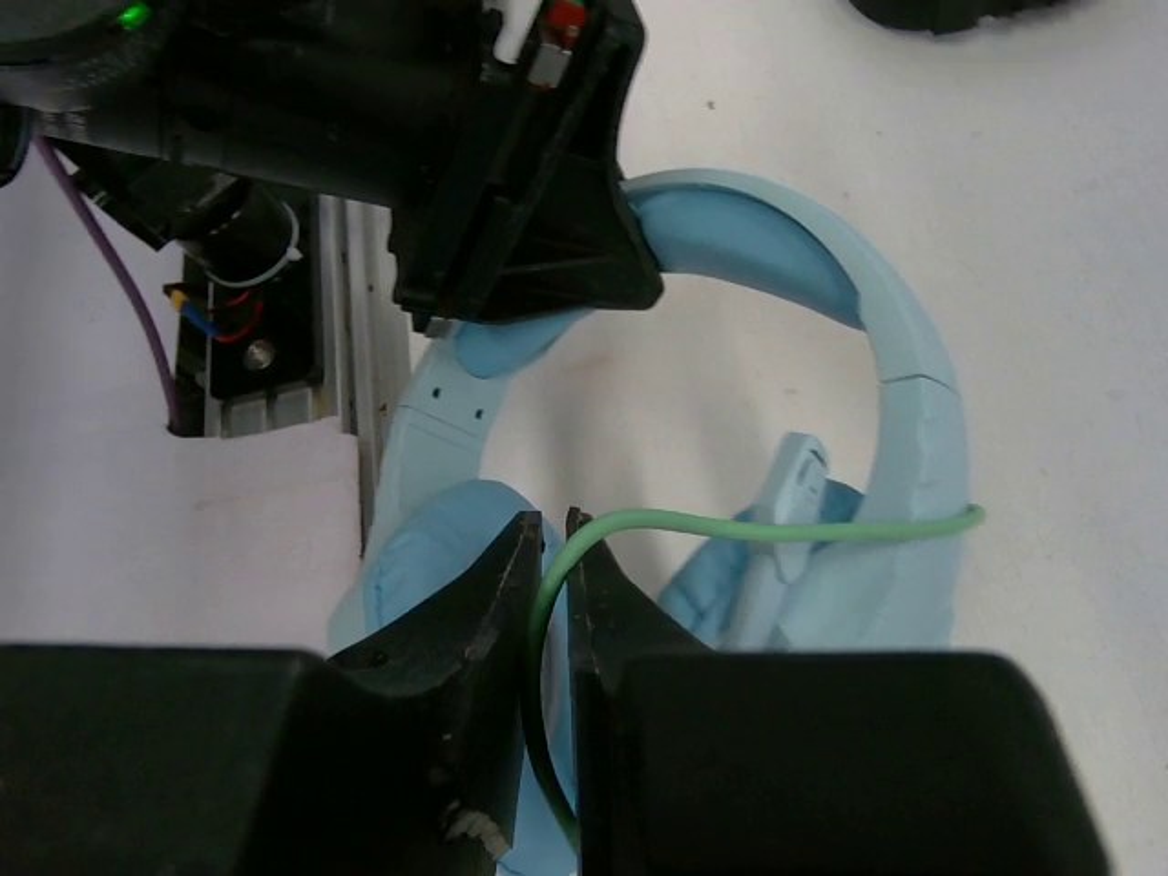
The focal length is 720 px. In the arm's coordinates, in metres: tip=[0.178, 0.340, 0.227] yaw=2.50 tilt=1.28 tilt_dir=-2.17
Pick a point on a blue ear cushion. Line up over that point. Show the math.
Blue ear cushion: at (435, 546)
Where the gripper would land: (554, 528)
Error right in the picture: about -0.051 m
Error up in the picture: about 0.014 m (measured parallel to the ground, though from here the point appears below the landing spot)
Picture right, in the arm's axes = (cos(yaw), sin(yaw)) = (cos(2.50), sin(2.50)) = (-0.801, 0.598)
Picture up, in the arm's axes = (-sin(yaw), cos(yaw)) = (-0.598, -0.801)
Move = error right * picture right + error up * picture up = -0.051 * (-0.801, 0.598) + 0.014 * (-0.598, -0.801) = (0.032, -0.042) m
Target = tip + move = (0.178, 0.340) + (0.032, -0.042) = (0.210, 0.298) m
Length of the move = sqrt(0.032^2 + (-0.042)^2) = 0.053 m
Lined up to begin with (within 0.02 m)? 0.053 >= 0.02, so no
